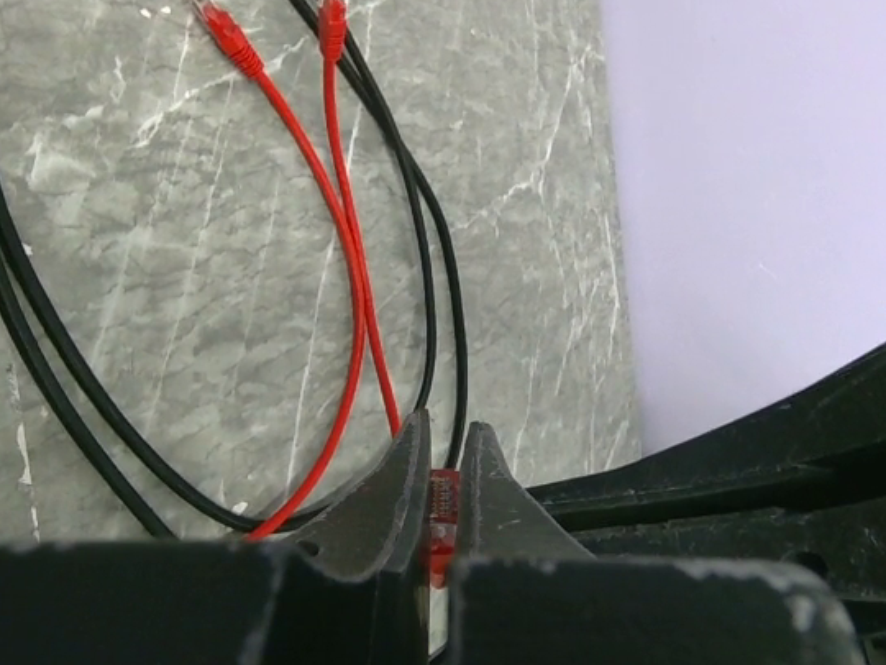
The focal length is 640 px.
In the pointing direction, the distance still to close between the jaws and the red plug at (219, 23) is 23.2 cm.
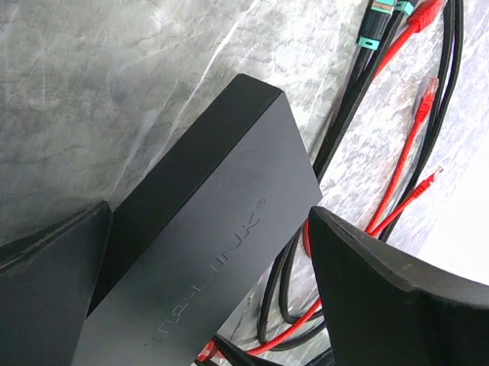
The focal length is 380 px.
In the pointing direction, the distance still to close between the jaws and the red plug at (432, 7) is 17.3 cm.
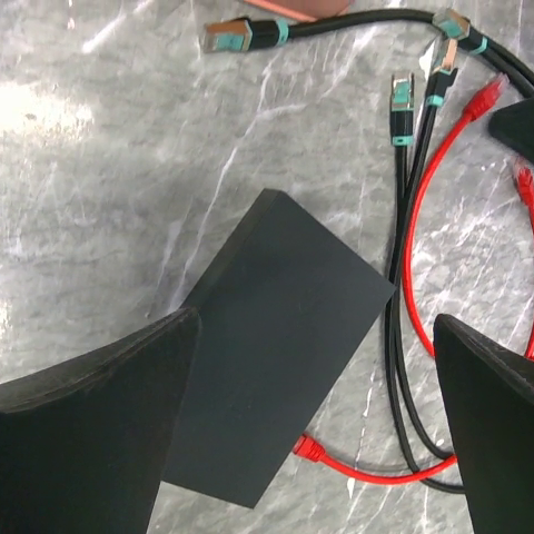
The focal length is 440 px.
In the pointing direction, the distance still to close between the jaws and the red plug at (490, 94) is 20.6 cm.
